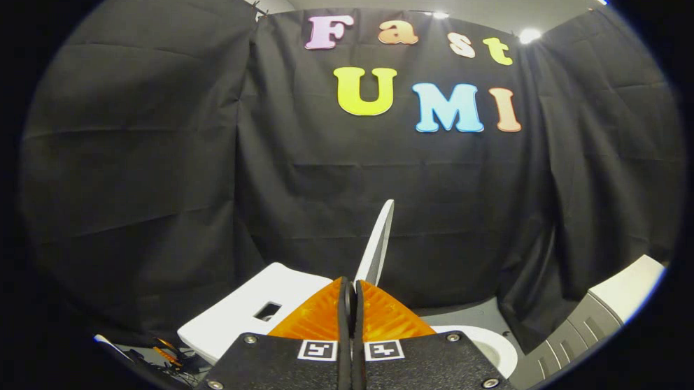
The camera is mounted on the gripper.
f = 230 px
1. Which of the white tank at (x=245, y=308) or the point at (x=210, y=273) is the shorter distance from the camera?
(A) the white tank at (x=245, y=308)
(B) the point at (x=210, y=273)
A
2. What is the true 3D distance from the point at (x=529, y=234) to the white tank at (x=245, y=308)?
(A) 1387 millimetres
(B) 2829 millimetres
A
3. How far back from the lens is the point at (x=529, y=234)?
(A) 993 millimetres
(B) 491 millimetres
A
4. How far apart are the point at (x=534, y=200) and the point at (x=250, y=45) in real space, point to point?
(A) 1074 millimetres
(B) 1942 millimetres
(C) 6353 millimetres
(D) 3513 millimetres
B
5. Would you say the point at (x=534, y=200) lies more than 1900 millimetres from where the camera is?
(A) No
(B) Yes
A
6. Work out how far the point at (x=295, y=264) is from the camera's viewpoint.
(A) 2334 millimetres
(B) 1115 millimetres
B
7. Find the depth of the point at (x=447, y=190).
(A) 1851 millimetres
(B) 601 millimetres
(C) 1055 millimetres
C
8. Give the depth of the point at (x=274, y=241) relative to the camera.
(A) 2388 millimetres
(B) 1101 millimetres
B
